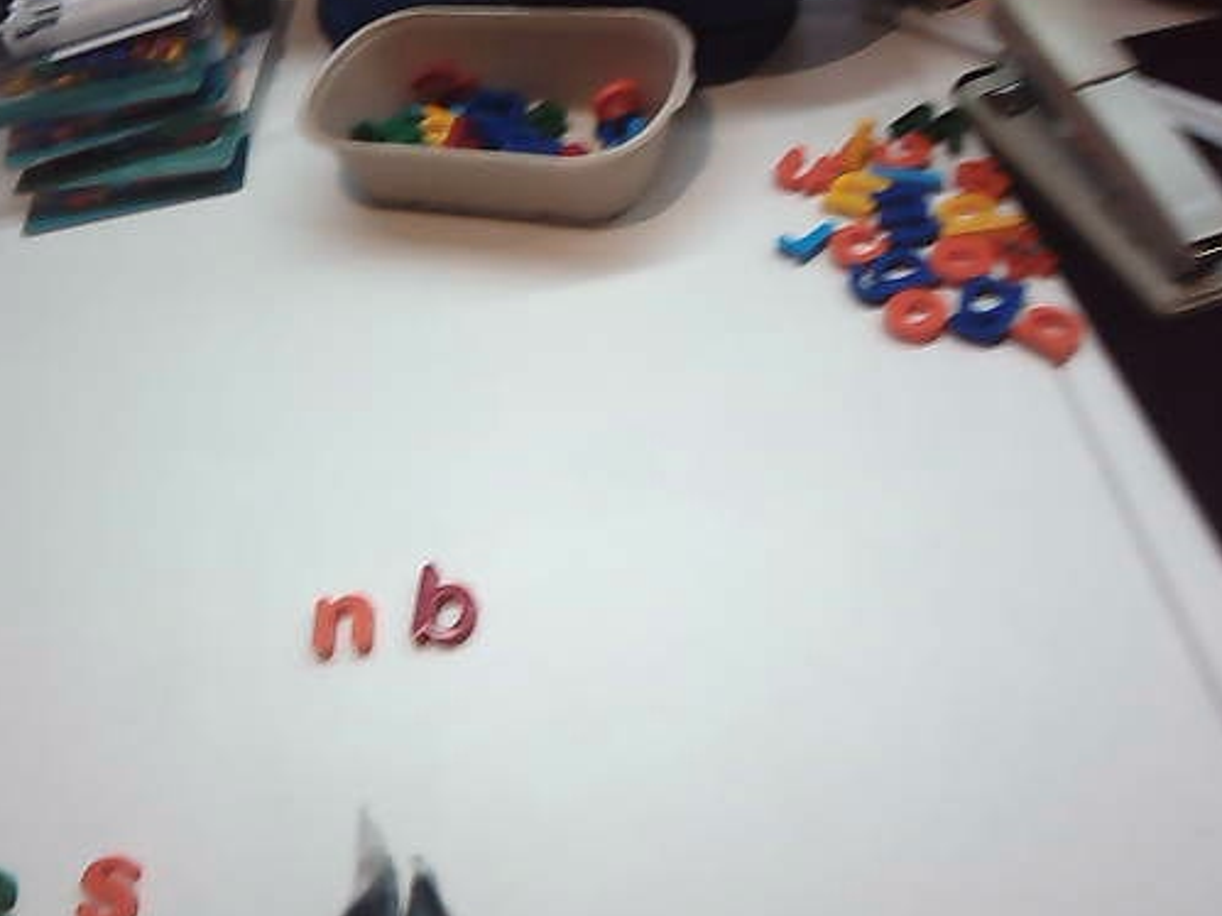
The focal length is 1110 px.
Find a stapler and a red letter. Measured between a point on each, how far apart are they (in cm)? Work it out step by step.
Stapler: at (1068, 113), depth: about 44.2 cm
Red letter: at (437, 593), depth: about 40.8 cm
Gap in the image plane: about 30.9 cm
Depth gap = 44.2 - 40.8 = 3.4 cm
Distance = sqrt(gap in the image plane^2 + depth gap^2) = sqrt(30.9^2 + 3.4^2) = 31.1 cm
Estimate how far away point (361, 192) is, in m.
0.575
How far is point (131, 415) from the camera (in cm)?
51.0
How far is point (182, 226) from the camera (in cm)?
59.0
